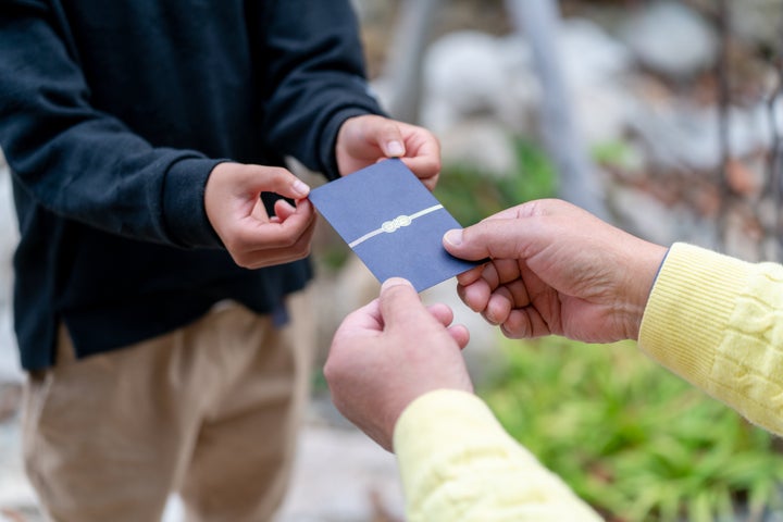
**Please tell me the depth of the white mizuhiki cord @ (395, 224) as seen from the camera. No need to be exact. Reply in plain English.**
From the lens, the white mizuhiki cord @ (395, 224) is about 85 centimetres away.

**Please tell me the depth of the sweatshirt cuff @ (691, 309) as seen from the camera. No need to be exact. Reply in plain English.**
From the lens, the sweatshirt cuff @ (691, 309) is about 82 centimetres away.

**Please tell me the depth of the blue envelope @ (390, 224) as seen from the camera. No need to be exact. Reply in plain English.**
From the lens, the blue envelope @ (390, 224) is about 85 centimetres away.

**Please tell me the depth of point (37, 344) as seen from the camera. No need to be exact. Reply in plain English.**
From the lens, point (37, 344) is about 95 centimetres away.

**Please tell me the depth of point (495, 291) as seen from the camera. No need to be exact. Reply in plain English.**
From the lens, point (495, 291) is about 90 centimetres away.

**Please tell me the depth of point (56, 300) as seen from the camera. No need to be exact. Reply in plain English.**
From the lens, point (56, 300) is about 94 centimetres away.

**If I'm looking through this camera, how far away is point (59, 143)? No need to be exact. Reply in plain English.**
From the viewpoint of this photo, point (59, 143) is 85 centimetres away.

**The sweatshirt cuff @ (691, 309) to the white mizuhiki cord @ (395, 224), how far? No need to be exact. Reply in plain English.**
The white mizuhiki cord @ (395, 224) lies at a distance from the sweatshirt cuff @ (691, 309) of about 20 centimetres.

